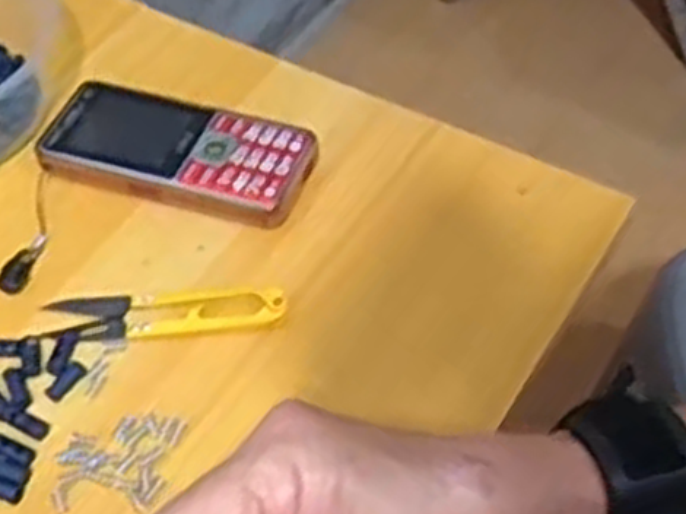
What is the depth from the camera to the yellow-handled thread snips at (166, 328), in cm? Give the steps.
Edge pixels: (42, 310), (286, 298)
Physical size across the line of sight ≈ 10.8 cm
Size in the image = √((286 − 42)² + (310 − 298)²) = 244 px
Focal length ≈ 1090 px
Depth = focal length × physical size / size in the image = 1090 × 10.8 / 244 = 48.2 cm
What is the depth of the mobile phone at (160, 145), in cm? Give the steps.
Edge pixels: (50, 122), (303, 184)
Physical size across the line of sight ≈ 12.7 cm
Size in the image = √((303 − 50)² + (184 − 122)²) = 260 px
Depth = focal length × physical size / size in the image = 1090 × 12.7 / 260 = 53.2 cm
